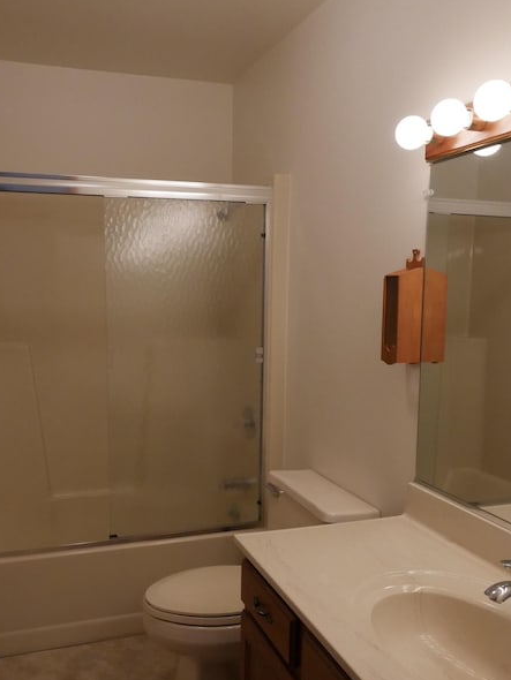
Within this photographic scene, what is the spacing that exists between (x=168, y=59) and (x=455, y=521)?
93.3 inches

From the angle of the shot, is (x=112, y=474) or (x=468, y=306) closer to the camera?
(x=468, y=306)

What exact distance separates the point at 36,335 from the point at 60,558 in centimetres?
104

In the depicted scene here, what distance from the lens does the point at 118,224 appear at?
8.77 feet

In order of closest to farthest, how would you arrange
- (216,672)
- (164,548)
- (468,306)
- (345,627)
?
(345,627) < (468,306) < (216,672) < (164,548)

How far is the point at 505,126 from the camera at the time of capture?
4.87 feet

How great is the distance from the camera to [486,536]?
1.52 meters

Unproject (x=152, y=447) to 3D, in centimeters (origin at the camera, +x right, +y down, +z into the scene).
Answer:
(-49, 51, 287)

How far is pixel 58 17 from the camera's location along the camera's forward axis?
2435mm

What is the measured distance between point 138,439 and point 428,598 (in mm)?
1752

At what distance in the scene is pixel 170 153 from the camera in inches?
128

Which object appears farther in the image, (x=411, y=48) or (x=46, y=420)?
(x=46, y=420)

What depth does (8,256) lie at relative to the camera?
2.85 metres

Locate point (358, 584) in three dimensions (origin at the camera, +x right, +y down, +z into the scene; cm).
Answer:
(23, 56, 139)

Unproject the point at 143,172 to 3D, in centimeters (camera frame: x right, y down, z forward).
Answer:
(-58, -86, 320)

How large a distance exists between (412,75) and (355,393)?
1002 mm

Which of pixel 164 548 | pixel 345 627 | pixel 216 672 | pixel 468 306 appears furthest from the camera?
pixel 164 548

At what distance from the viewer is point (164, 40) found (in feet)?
8.79

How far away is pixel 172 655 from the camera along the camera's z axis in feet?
8.10

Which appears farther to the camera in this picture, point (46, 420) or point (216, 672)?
point (46, 420)

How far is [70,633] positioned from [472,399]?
1.95 metres

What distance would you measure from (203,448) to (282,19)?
1.85m

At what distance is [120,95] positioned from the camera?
10.2 ft
